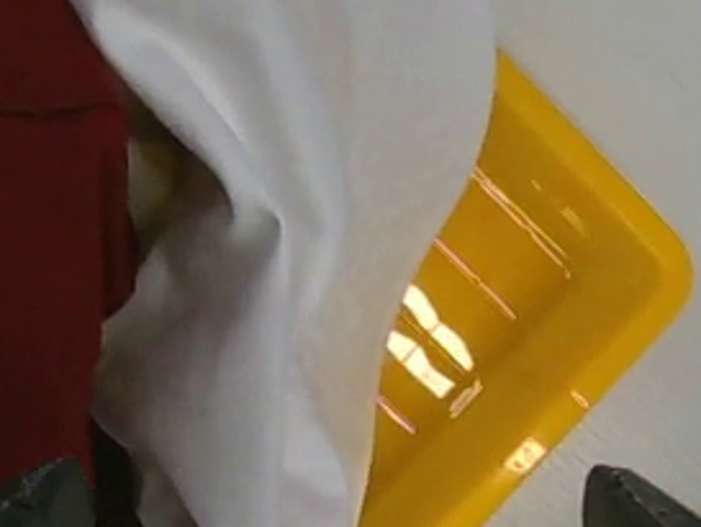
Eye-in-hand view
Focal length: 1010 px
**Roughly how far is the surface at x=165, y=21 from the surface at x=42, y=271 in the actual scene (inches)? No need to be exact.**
2

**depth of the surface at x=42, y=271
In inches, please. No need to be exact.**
7

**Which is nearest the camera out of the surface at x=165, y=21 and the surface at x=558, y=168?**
surface at x=165, y=21

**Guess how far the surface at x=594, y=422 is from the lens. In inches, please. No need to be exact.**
15

